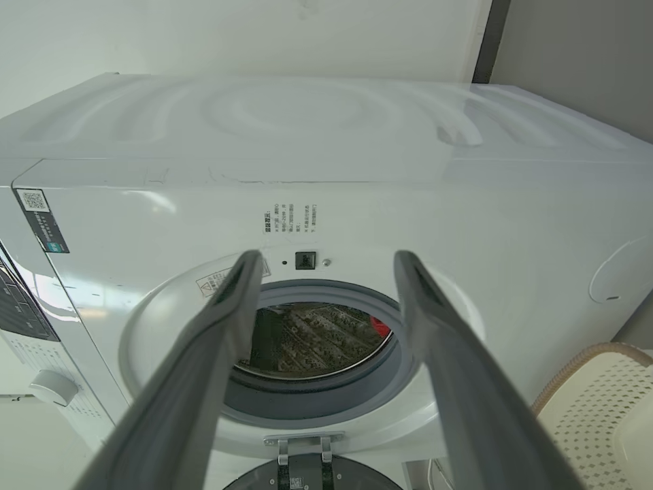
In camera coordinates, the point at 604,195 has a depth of 0.333 metres.
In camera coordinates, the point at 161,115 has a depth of 0.432 metres.
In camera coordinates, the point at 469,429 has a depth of 0.063 metres.
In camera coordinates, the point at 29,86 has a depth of 0.764 metres.
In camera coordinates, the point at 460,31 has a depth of 0.788 metres.
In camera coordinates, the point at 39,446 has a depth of 1.228 metres.
